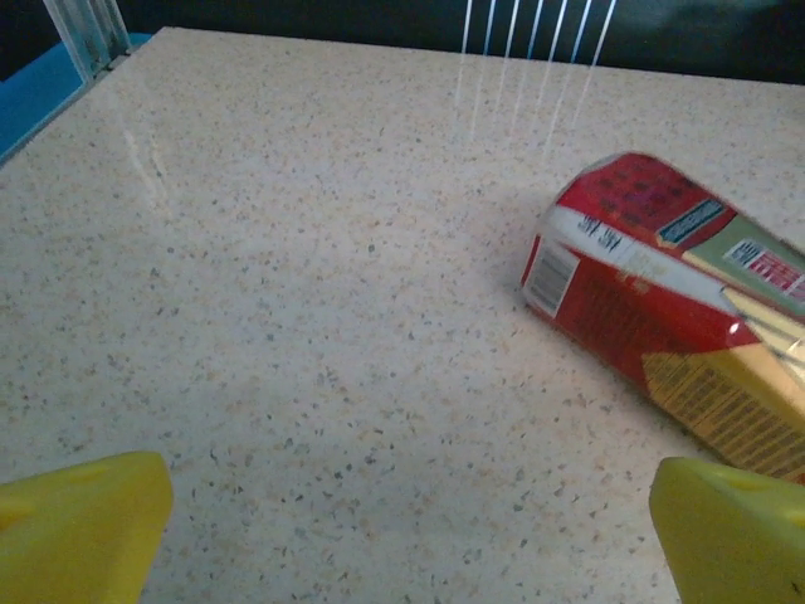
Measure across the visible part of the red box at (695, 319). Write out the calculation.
True size ≈ 6.8 cm
Opposite edges: (641, 390), (765, 230)
Size in pixels = sqrt((765 - 641)^2 + (390 - 230)^2) = 202 px
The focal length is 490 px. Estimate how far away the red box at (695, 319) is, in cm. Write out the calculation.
Depth = focal length * true size / size in pixels = 490 * 6.8 / 202 = 16.5 cm
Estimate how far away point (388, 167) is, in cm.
29.2
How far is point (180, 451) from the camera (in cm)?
17.3
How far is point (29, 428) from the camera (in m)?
0.176
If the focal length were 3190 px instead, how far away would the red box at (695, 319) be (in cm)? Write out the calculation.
Depth = focal length * true size / size in pixels = 3190 * 6.8 / 202 = 107.4 cm
